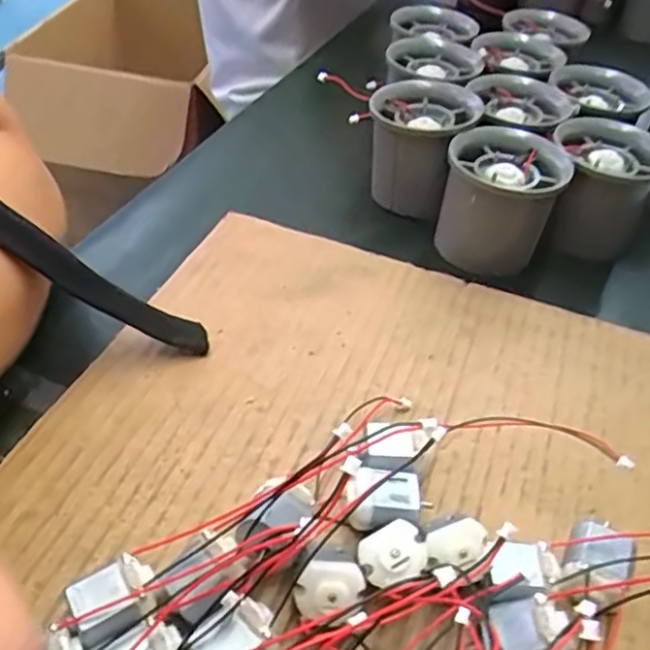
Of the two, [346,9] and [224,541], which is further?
[346,9]

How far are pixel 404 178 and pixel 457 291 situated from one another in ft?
0.232

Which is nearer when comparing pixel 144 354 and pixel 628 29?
pixel 144 354

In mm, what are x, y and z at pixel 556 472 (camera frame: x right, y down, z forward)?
(84, 54, 234)

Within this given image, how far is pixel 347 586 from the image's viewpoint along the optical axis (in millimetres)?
175

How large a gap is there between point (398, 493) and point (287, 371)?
0.075m

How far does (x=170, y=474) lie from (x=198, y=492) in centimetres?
1.2

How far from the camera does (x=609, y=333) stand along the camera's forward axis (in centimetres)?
28.8

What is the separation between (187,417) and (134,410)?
2.0cm

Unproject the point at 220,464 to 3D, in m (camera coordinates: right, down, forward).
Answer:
(-0.037, 0.049, 0.226)

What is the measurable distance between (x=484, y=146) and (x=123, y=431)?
0.213 m

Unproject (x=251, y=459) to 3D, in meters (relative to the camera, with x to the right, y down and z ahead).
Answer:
(-0.026, 0.048, 0.228)

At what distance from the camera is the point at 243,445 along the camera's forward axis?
0.762 ft

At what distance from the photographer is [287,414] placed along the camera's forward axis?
245mm

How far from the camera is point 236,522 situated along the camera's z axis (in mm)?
186

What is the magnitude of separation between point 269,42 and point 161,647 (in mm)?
707

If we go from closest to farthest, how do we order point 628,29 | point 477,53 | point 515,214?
point 515,214, point 477,53, point 628,29

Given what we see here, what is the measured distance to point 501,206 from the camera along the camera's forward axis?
28.5 cm

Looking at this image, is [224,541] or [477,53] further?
[477,53]

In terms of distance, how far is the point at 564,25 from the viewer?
0.434 metres

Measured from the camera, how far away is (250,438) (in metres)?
0.235

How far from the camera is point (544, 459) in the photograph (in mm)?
236

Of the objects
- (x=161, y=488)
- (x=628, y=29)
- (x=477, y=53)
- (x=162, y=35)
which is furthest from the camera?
(x=162, y=35)
